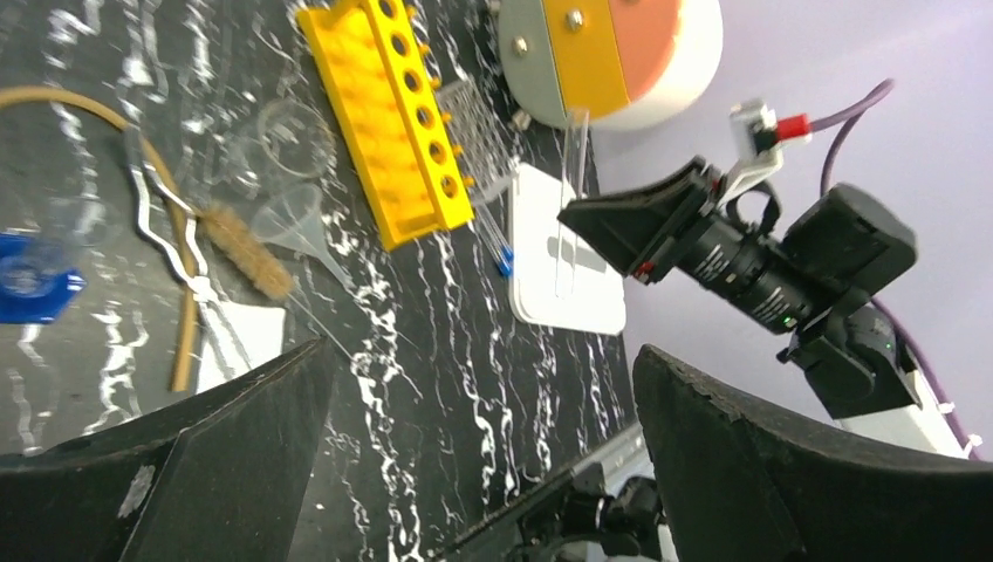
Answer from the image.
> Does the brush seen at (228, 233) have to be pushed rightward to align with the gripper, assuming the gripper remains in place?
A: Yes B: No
A
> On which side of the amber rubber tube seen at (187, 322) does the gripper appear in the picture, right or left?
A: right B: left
A
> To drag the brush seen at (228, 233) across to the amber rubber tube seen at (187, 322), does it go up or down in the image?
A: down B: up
A
